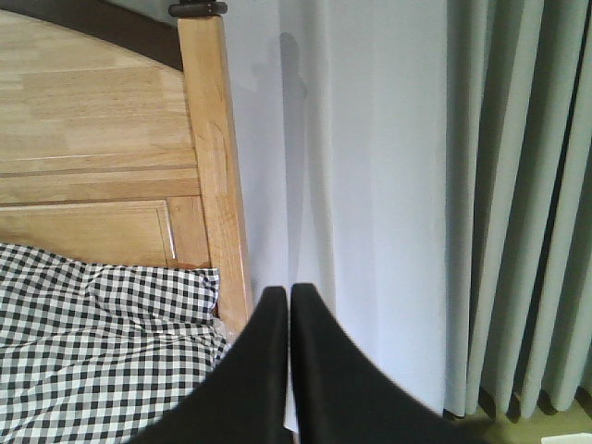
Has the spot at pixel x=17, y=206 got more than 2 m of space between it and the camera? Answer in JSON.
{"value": false}
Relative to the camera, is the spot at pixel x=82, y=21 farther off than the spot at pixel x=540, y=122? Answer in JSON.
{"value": false}
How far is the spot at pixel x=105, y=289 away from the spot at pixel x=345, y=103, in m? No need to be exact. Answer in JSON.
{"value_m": 0.53}
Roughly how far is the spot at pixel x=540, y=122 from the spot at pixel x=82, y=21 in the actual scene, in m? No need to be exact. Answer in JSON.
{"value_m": 0.88}
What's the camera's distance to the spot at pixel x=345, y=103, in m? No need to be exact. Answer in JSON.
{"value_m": 0.83}
